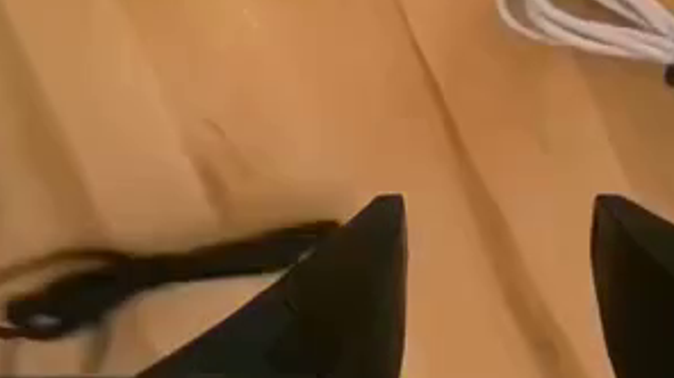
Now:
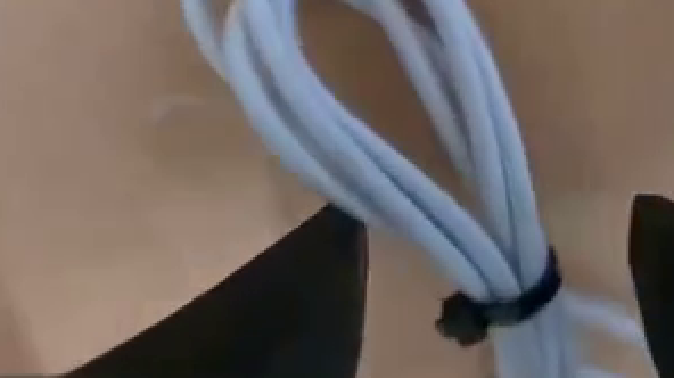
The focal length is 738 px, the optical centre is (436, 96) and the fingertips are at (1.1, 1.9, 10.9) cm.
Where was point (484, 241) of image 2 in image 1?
[660, 39]
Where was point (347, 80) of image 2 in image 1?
[578, 11]
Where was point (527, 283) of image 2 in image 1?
out of view
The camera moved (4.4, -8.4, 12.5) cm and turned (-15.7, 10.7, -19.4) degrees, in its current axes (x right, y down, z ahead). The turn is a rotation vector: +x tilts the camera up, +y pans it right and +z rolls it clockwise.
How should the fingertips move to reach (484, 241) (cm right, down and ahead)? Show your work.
Match in image 1: (660, 39)
Lens distortion: small
Corrected for the turn = (660, 39) rotated by (15.7, -10.7, 19.4) degrees = (565, -107)
Disparity in y = -107 - 241 = -348 px
Pixels from centre = -107 - 96 = -203 px
Depth = (focal length · move down - pixels from centre · move ahead) / disparity = (738 · (-8.4) - (-203) · 12.5) / (-348) = (-6199.2 - (-2537.5)) / (-348) = -3661.7 / (-348) = 10.5 cm
Right of the camera = (x - centre x) · depth / focal length = (484 - 436) · 10.5 / 738 = 0.7 cm
Down from the camera = (y - centre y) · depth / focal length = (241 - 96) · 10.5 / 738 = 2.1 cm
Offset = (right, down, depth) - fingertips = (0.7, 2.1, 10.5) - (1.1, 1.9, 10.9) = (-0.4, 0.2, -0.4) cm
Between the fingers? yes
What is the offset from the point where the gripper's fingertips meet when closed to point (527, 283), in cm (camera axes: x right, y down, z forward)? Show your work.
Match in image 1: out of view, so can't triangulate
Depth by eye ≈ 10.3 cm
Right of the camera = (x - centre x) · depth / focal length = (527 - 436) · 10.3 / 738 = 1.3 cm
Down from the camera = (y - centre y) · depth / focal length = (283 - 96) · 10.3 / 738 = 2.6 cm
Offset = (right, down, depth) - fingertips = (1.3, 2.6, 10.3) - (1.1, 1.9, 10.9) = (0.2, 0.7, -0.6) cm
Between the fingers? yes
